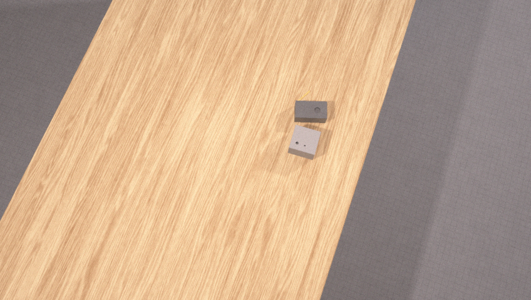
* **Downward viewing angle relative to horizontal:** 76°
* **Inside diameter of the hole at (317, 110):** 0.015 m
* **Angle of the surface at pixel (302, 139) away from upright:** 90°
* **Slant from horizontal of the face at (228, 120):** 0°
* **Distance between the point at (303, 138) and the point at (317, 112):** 0.084 m
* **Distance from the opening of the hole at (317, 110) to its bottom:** 0.006 m
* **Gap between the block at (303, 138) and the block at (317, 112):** 0.023 m
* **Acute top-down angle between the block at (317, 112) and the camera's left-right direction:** 2°
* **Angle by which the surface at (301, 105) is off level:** 0°
